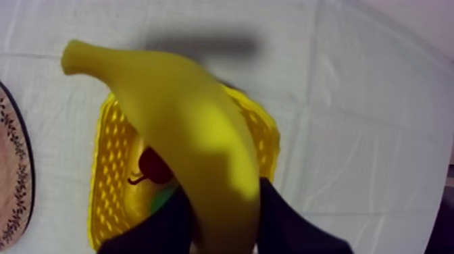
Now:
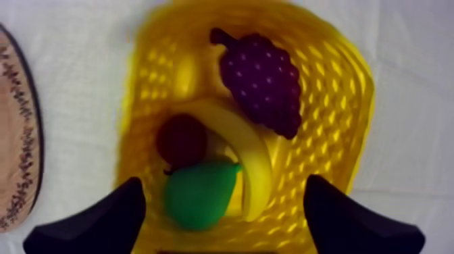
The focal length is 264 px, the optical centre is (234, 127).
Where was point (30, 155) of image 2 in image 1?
[23, 187]
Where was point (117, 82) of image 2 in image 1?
[91, 131]
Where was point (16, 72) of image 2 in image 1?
[12, 120]
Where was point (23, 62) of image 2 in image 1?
[17, 112]
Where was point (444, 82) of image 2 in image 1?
[379, 113]
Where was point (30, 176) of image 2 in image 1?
[24, 204]
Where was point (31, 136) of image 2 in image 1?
[25, 172]
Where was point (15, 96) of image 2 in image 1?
[11, 139]
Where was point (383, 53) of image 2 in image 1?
[312, 95]
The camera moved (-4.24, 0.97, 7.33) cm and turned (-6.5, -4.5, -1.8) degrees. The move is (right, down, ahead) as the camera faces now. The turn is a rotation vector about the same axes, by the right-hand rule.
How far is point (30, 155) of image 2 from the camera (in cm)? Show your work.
In image 1: (23, 187)
Lens distortion: too large to triangulate
Estimated depth ≈ 22.9 cm
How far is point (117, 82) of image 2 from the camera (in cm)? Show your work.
In image 1: (91, 131)
Lens distortion: too large to triangulate
Estimated depth ≈ 24.3 cm
